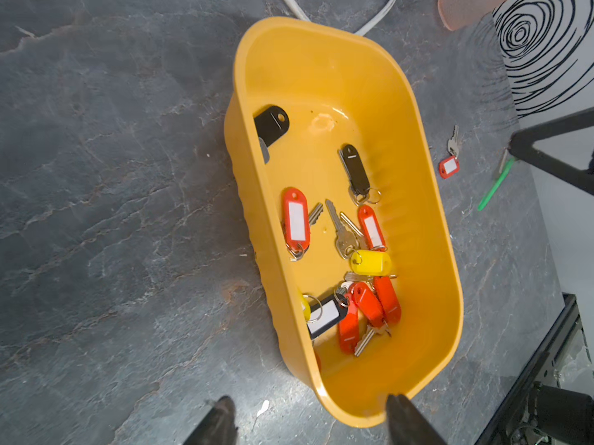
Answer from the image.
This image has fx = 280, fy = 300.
Input: Operator check: the red-tagged key at column 367, row 219 left or right of TCP?
Options: right | left
Output: right
Input: From the camera, how far is the red-tagged key at column 367, row 219?
Options: 14.7 centimeters | 7.8 centimeters | 4.2 centimeters | 27.5 centimeters
Output: 27.5 centimeters
Input: how far ahead of the gripper tips is the silver key at column 345, row 238 along its axis
Options: 30.8 centimeters | 55.4 centimeters | 17.1 centimeters
Output: 17.1 centimeters
Input: I need to line up with the silver key at column 345, row 238. How far sideways?
Options: right 3.2 centimeters | left 3.2 centimeters
Output: right 3.2 centimeters
